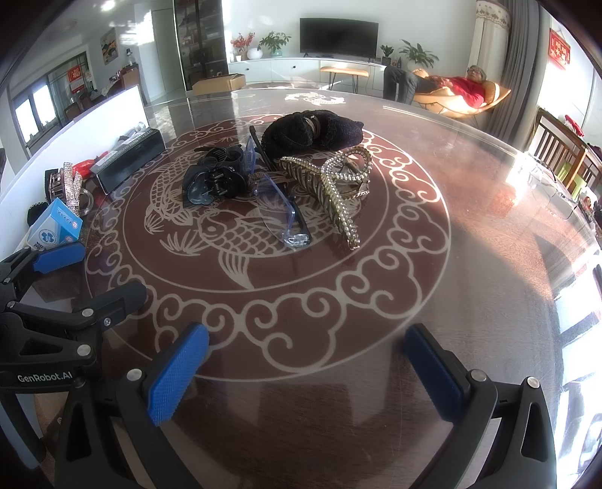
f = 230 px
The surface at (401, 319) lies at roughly twelve centimetres from the camera.
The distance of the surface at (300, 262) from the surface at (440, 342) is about ten centimetres.
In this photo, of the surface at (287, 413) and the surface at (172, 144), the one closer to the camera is the surface at (287, 413).
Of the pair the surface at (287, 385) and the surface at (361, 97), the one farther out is the surface at (361, 97).
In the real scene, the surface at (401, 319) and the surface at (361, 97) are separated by forty-four centimetres, point to point.
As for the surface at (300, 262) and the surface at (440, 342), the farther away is the surface at (300, 262).
